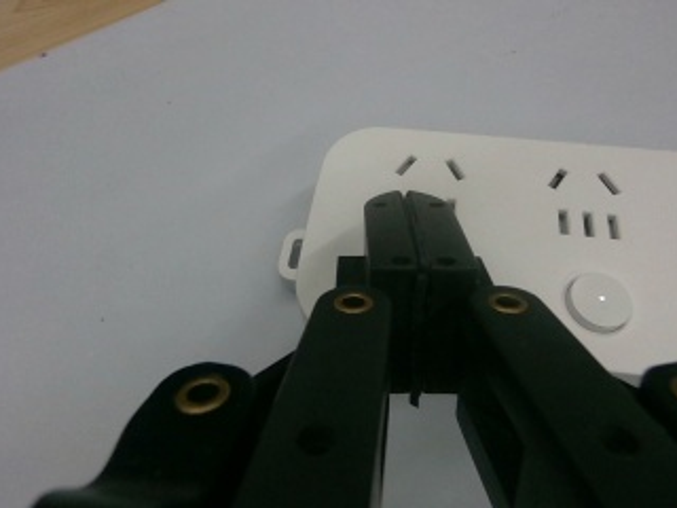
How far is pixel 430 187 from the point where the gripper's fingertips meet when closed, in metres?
0.03

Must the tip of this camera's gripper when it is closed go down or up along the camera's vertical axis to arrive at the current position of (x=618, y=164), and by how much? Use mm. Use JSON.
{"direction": "up", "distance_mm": 21}

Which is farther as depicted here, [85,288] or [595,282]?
[85,288]

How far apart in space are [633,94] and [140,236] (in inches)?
7.85

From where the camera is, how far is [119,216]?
17.2 centimetres

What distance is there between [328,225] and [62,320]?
95 mm

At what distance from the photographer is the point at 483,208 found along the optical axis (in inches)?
4.76

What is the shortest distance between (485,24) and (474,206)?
0.13 metres

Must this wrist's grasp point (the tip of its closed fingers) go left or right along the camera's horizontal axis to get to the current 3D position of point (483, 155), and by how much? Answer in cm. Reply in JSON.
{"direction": "right", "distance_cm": 2.9}

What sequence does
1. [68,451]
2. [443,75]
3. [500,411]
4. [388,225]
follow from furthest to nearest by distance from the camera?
1. [443,75]
2. [68,451]
3. [388,225]
4. [500,411]

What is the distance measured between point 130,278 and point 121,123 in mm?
76

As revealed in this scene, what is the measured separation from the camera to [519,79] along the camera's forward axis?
189 mm

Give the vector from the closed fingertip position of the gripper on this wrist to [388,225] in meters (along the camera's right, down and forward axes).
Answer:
(-0.002, -0.001, -0.013)

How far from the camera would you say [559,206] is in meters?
0.12

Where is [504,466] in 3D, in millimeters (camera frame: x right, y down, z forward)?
(25, 32, 67)

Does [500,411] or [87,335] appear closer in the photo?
[500,411]

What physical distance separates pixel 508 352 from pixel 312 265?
0.201 feet

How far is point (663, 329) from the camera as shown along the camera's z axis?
101mm

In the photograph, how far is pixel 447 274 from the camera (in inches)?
3.14

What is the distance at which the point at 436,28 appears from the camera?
21.0cm

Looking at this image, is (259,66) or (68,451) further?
(259,66)

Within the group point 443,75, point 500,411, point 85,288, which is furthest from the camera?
point 443,75

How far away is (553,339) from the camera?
66 mm

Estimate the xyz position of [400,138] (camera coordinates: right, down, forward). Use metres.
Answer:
(0.019, -0.034, 0.136)

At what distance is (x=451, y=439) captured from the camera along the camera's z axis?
0.12 metres

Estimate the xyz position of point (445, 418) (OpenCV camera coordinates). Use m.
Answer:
(0.030, 0.045, 0.125)

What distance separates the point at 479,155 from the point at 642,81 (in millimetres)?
109
